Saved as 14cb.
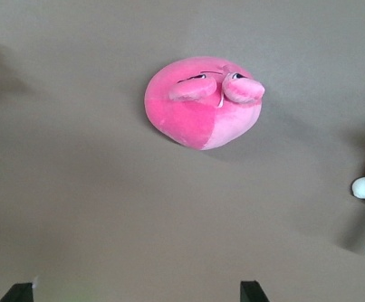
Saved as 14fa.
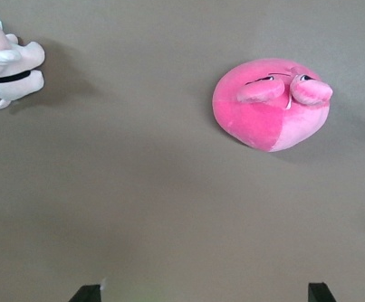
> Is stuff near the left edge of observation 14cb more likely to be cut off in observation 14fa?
no
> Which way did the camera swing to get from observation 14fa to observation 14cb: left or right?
right
